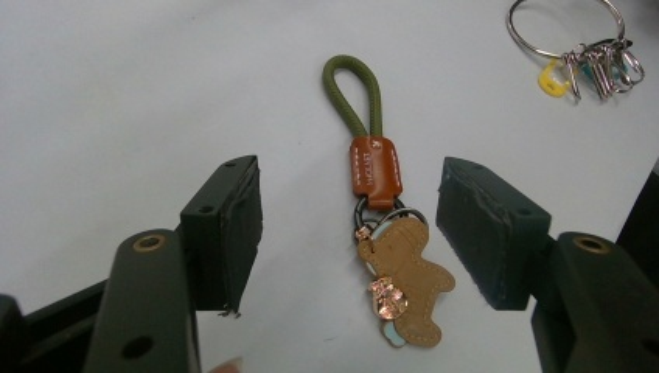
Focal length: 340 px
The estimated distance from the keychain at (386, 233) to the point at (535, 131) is 5.8 in.
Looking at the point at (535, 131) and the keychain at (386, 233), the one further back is the point at (535, 131).
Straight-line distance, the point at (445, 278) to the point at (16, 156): 7.8 in.
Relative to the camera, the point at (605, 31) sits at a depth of 12.1 in.
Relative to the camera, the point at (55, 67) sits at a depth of 6.6 in.
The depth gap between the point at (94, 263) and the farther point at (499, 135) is 3.3 in.
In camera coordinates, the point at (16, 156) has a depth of 5.7 in.
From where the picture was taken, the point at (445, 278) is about 6.1 in away.
